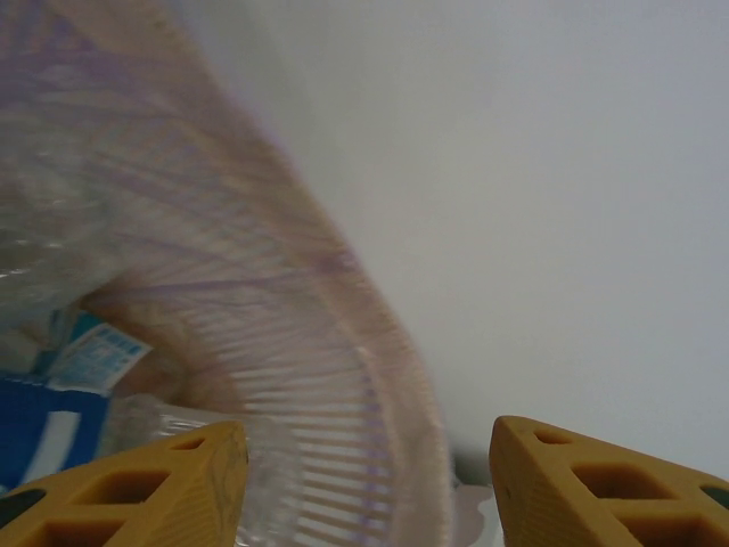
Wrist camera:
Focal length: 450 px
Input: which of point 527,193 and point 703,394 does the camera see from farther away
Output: point 703,394
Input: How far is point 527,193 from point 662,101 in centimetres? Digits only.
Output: 10.3
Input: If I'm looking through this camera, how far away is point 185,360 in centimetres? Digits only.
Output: 22.3
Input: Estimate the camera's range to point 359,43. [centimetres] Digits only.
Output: 32.0
